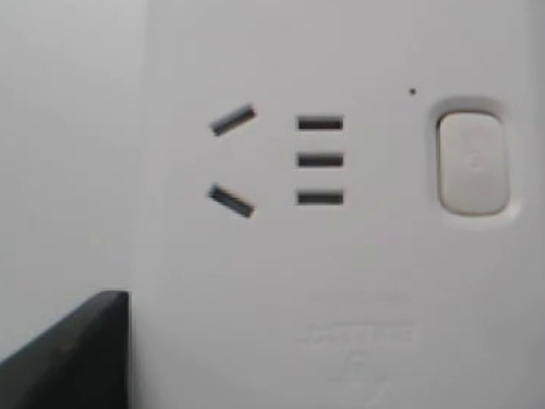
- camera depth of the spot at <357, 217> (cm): 11.0
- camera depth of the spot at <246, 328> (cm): 10.8
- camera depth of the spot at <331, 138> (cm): 11.3
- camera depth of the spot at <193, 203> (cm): 11.2
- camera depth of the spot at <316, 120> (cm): 11.4
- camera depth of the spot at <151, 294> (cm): 11.0
